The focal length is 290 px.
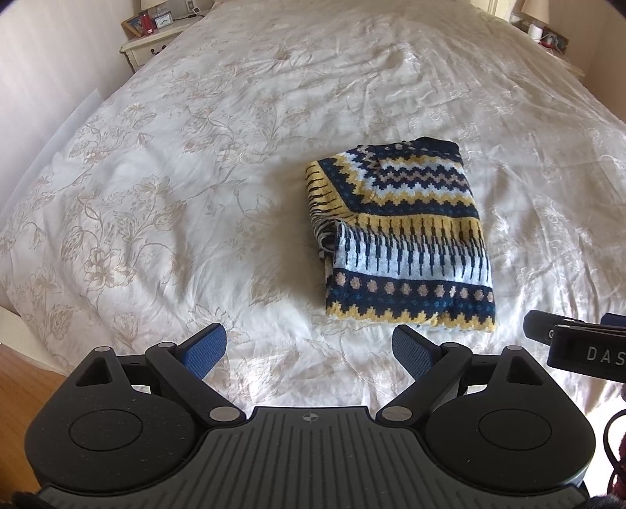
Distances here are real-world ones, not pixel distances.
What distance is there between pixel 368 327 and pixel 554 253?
29.8 cm

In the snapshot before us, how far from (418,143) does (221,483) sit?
1.440 ft

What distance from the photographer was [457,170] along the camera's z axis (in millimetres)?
342

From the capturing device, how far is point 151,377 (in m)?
0.08

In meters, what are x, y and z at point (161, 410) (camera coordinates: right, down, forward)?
(-0.036, 0.036, 0.057)

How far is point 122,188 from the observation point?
1.281 ft

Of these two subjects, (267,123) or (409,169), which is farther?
(267,123)

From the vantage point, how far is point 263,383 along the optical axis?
0.966 ft

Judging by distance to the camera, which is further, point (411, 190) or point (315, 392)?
point (411, 190)

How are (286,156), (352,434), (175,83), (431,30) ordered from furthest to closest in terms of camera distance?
(431,30)
(175,83)
(286,156)
(352,434)

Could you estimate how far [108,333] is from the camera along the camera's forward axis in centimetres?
30.2

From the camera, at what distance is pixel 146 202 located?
0.38 meters

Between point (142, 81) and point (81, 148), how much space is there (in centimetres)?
29.2

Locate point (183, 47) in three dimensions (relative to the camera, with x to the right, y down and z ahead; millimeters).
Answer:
(-417, -706, 701)

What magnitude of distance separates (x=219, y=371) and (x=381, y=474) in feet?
0.95

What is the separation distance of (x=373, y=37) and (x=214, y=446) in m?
0.99

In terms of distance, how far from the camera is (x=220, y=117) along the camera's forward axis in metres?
0.48

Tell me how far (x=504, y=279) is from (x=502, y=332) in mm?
66

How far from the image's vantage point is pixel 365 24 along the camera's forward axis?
74.6 cm

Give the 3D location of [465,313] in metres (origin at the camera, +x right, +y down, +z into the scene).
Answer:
(0.161, 0.054, 0.268)

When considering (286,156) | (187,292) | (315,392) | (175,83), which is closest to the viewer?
(315,392)

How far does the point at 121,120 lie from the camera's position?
491 millimetres
